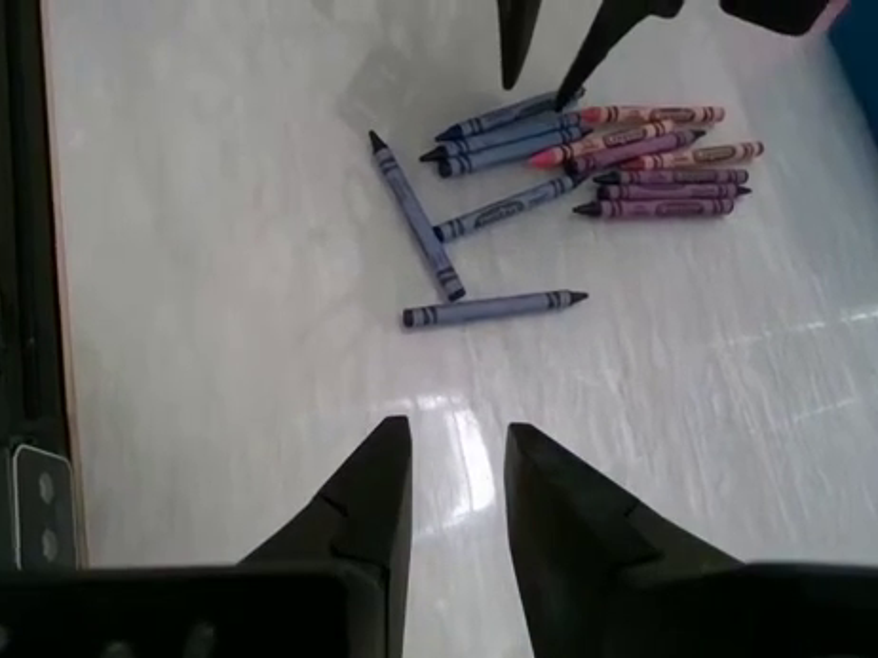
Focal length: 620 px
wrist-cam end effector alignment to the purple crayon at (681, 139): Right: 14.4 cm; up: 4.3 cm
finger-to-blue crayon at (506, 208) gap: 21.4 cm
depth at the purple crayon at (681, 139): 33.8 cm
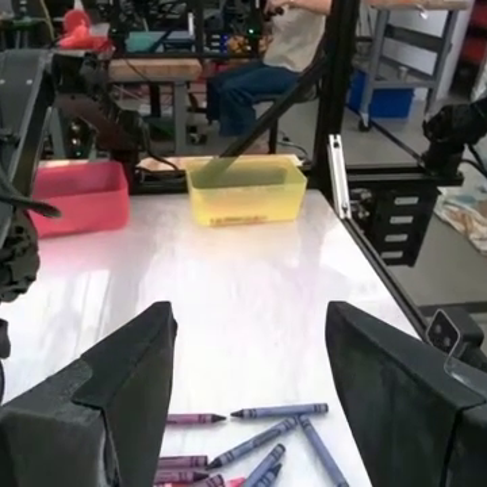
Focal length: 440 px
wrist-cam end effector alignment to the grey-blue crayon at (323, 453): Right: 8.5 cm; down: 23.0 cm
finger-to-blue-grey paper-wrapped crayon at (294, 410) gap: 32.5 cm
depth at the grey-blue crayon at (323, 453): 36.4 cm
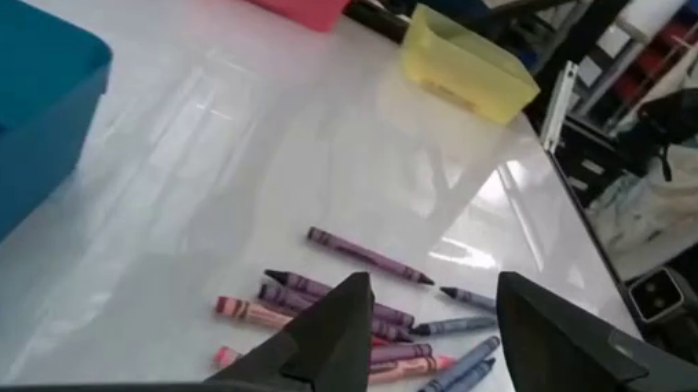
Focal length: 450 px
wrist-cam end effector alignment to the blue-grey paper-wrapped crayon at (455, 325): Right: 2.9 cm; down: 10.7 cm
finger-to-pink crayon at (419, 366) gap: 14.8 cm
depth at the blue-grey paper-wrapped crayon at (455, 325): 28.7 cm
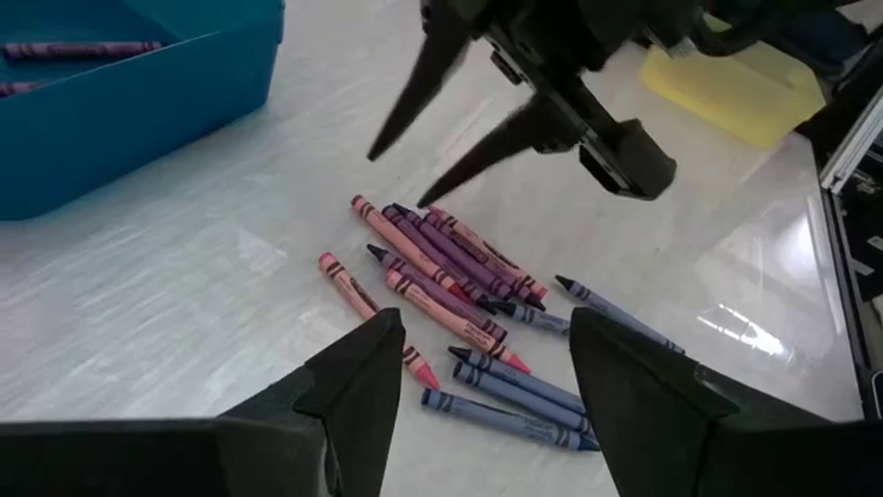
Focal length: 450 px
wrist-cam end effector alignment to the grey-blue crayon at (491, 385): Right: 1.2 cm; down: 7.8 cm
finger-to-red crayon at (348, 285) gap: 13.5 cm
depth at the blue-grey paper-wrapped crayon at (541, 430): 21.2 cm
